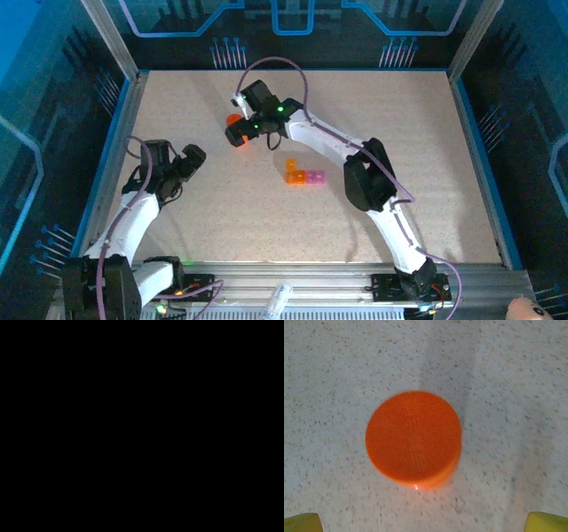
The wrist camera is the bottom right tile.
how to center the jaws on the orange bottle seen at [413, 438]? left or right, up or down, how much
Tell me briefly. It needs 4 mm left and 30 mm up.
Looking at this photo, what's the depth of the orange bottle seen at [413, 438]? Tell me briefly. The depth is 104 mm.
